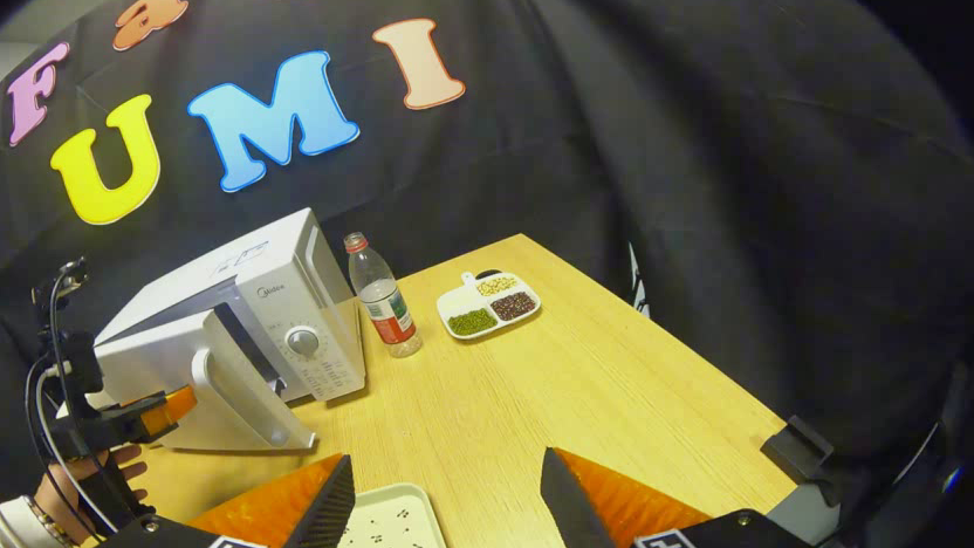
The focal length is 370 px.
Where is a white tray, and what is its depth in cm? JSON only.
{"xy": [464, 300], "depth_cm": 65.1}
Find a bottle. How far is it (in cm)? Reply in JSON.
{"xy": [375, 282], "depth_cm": 52.4}
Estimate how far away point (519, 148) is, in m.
0.788
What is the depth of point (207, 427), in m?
0.397
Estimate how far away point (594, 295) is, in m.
0.566
